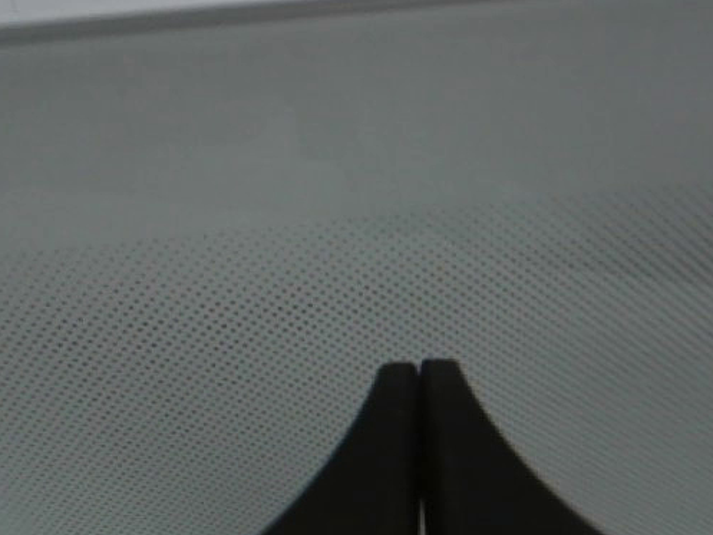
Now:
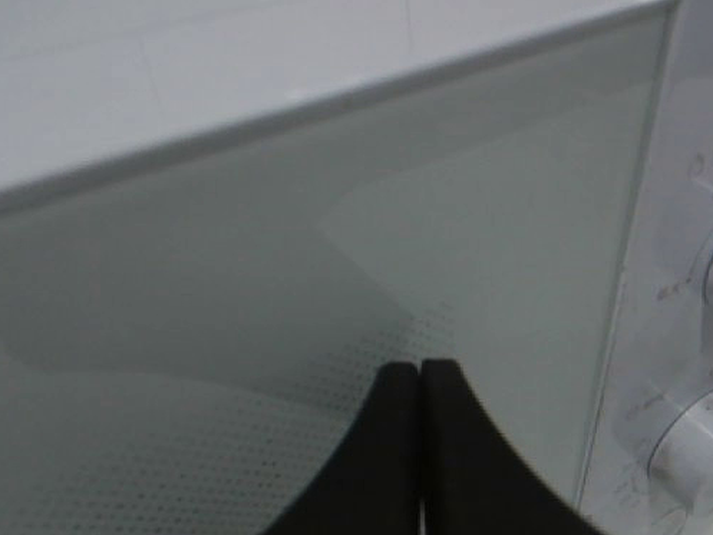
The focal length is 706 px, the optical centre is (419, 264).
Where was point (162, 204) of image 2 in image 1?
out of view
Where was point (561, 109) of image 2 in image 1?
out of view
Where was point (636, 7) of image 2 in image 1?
out of view
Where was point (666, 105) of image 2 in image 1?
out of view
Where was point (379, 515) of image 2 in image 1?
on the gripper
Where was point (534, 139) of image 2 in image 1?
out of view
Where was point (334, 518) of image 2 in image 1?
on the gripper
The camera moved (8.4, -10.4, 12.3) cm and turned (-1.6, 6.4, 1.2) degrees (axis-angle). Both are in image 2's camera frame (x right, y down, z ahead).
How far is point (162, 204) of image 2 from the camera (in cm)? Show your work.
Same point in image 1: out of view, so can't triangulate
Estimated depth ≈ 8.8 cm
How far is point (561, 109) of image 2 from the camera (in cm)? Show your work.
Same point in image 1: out of view, so can't triangulate
Estimated depth ≈ 11.7 cm
